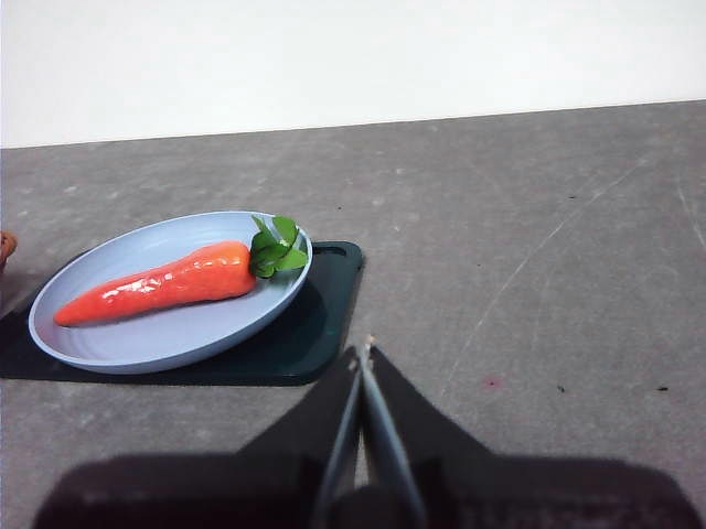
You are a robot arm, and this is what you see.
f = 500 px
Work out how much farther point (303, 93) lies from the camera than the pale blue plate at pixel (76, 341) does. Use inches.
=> 15.6 in
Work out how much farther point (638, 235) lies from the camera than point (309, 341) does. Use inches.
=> 2.9 in
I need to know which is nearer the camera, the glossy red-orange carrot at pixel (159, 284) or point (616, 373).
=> point (616, 373)
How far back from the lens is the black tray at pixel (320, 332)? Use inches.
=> 13.1 in
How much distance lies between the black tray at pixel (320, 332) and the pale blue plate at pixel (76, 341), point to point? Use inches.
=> 6.6 in
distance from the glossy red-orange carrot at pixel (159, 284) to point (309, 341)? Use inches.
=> 4.6 in
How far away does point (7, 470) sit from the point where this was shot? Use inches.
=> 10.6 in
